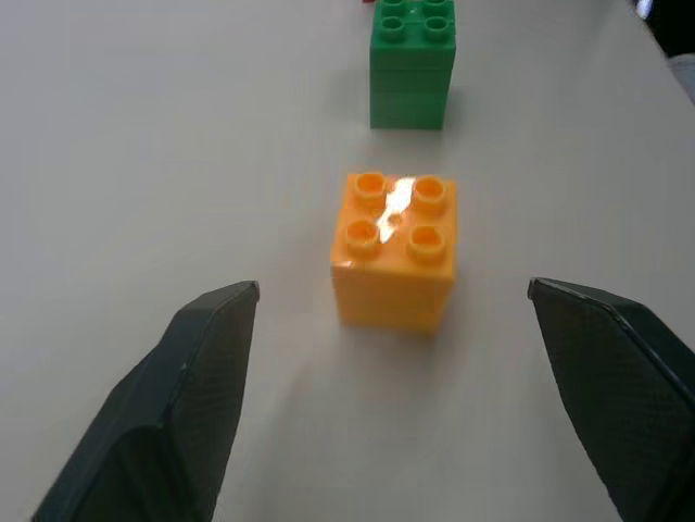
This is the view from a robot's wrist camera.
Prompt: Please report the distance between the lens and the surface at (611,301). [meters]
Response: 0.074 m

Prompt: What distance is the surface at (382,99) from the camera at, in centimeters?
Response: 16.8 cm

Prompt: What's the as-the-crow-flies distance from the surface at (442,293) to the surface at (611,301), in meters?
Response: 0.040 m

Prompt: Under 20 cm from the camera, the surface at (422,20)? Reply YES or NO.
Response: YES

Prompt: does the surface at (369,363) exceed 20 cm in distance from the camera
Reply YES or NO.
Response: NO

